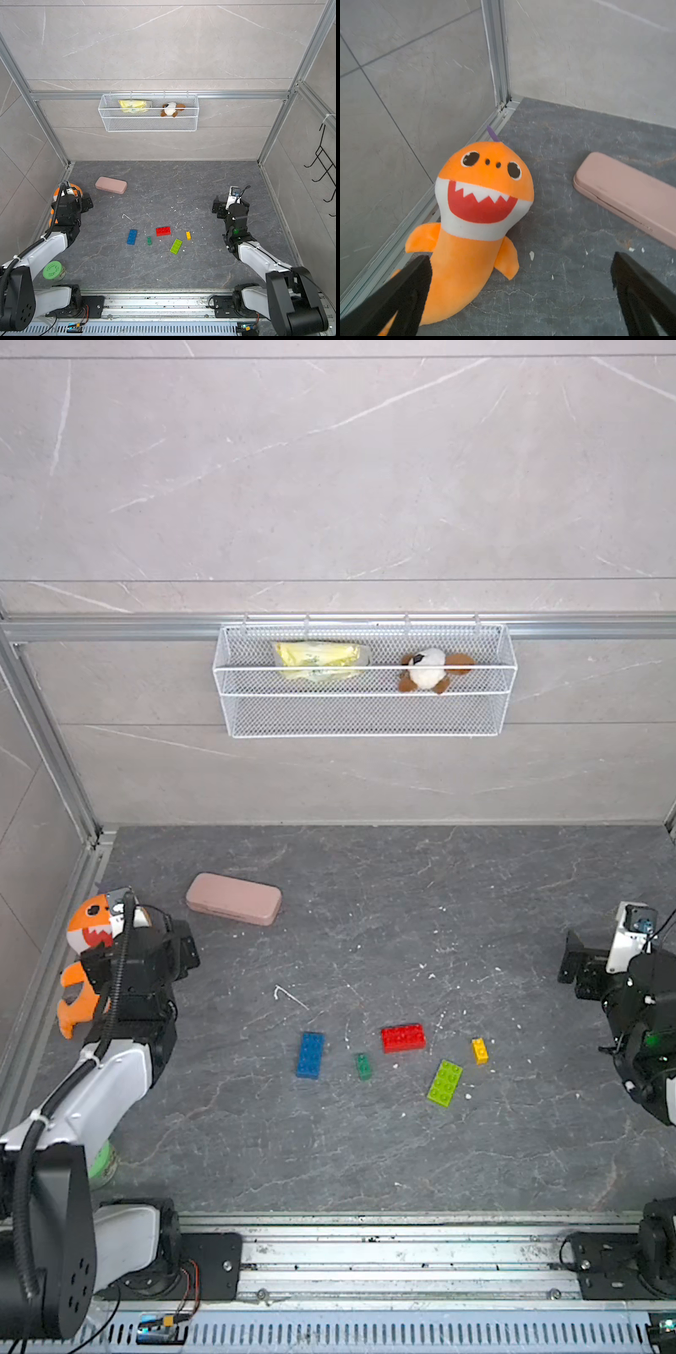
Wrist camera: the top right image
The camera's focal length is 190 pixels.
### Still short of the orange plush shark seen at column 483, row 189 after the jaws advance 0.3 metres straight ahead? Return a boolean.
false

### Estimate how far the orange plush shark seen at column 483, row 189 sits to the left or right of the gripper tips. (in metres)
left by 0.040 metres

